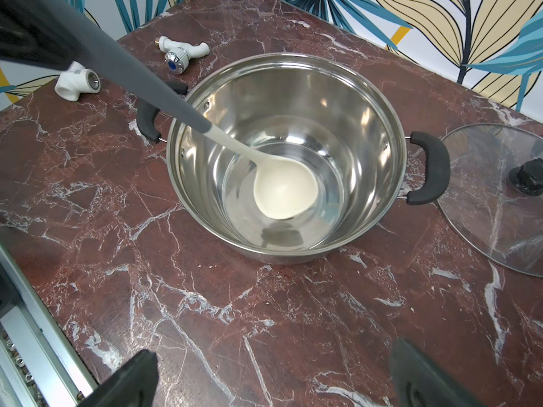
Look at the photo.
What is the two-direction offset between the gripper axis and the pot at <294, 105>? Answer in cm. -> right: 2.9 centimeters, then up: 5.9 centimeters
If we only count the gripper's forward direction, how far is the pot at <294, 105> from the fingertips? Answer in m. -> approximately 0.325 meters
